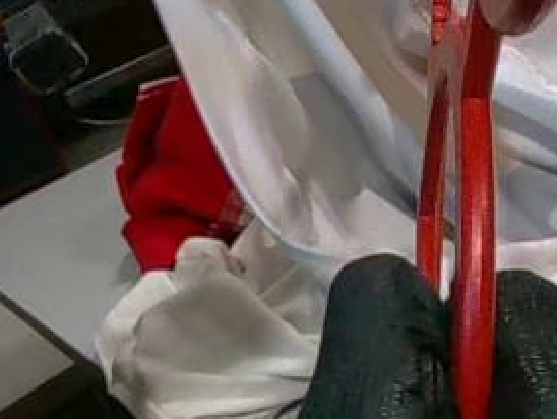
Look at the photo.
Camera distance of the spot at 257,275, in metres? Approximately 0.399 metres.
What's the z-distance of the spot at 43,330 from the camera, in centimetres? That's 53.3 centimetres.
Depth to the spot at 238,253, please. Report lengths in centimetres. Maybe 42.4 centimetres.
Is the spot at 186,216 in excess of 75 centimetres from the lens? No
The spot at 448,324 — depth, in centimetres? 7.8 centimetres or so.
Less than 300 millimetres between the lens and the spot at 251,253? No
